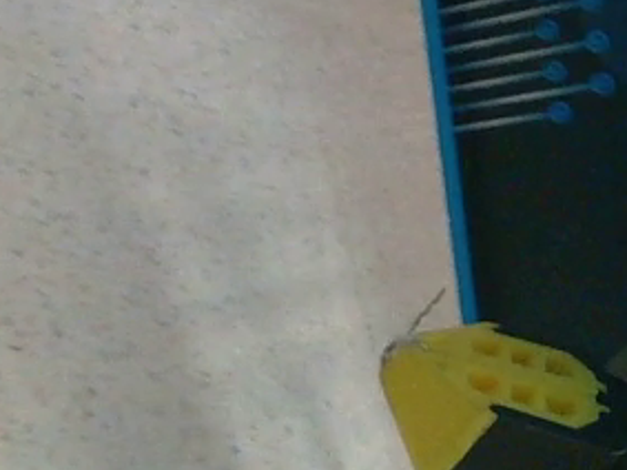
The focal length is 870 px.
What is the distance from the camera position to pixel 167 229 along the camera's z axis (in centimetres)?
39.9

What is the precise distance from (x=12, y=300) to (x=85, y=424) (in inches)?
2.41

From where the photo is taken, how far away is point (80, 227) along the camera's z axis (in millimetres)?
350

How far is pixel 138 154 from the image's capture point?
15.18 inches

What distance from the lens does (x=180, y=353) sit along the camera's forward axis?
0.400 m

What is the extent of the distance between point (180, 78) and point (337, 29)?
19.3 centimetres

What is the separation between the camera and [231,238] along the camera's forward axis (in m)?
0.445

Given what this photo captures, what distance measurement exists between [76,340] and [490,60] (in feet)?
1.761

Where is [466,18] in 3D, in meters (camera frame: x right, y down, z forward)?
(0.140, -0.199, 0.782)

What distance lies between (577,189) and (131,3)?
475 millimetres

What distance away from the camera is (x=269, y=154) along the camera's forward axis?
48.6 centimetres

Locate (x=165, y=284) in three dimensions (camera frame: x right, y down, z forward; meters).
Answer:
(-0.068, 0.022, 0.395)

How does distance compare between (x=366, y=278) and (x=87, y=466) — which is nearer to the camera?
(x=87, y=466)

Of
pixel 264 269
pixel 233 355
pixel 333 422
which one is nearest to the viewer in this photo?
pixel 233 355

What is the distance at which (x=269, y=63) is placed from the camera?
0.496 meters

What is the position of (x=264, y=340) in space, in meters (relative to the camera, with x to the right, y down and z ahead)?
(-0.026, 0.055, 0.464)

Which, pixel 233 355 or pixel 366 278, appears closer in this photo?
pixel 233 355

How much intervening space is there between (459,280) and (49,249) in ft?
1.619

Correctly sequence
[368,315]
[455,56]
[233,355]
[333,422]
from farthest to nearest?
[455,56] > [368,315] > [333,422] > [233,355]

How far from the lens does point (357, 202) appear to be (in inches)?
22.93

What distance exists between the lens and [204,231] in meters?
0.426

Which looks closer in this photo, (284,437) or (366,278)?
(284,437)

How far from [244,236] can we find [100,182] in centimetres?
11.2
